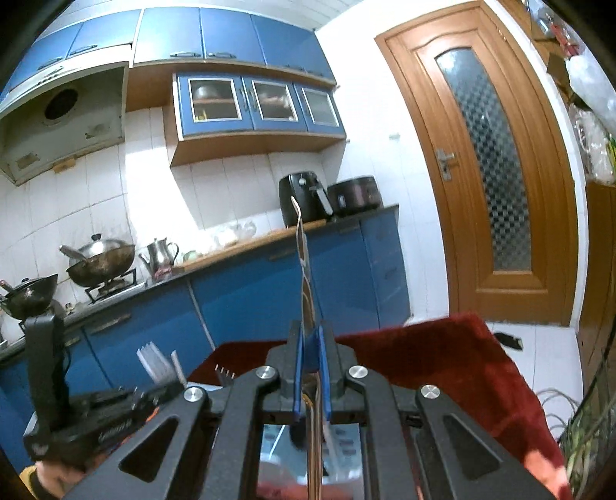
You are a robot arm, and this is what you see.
- Of pixel (x=270, y=150) and pixel (x=499, y=256), which has the smaller depth?
- pixel (x=499, y=256)
- Depth reading at pixel (x=384, y=105)? No need to be exact. Write numbers in words.
- one hundred fifteen centimetres
- Pixel (x=477, y=310) vs pixel (x=149, y=302): is the first one nearer the camera? (yes/no)
- no
- camera to pixel (x=264, y=77) distance pls
No need to be exact. Write numbers in words.
- ninety-nine centimetres
- In this picture, how far from the camera is pixel (x=400, y=290)? No need to be exact. Write numbers in words.
- one hundred forty-three centimetres
- Q: distance between pixel (x=149, y=302) and pixel (x=499, y=256)? No need to be exact. Write numbers in words.
- one hundred fifty-six centimetres
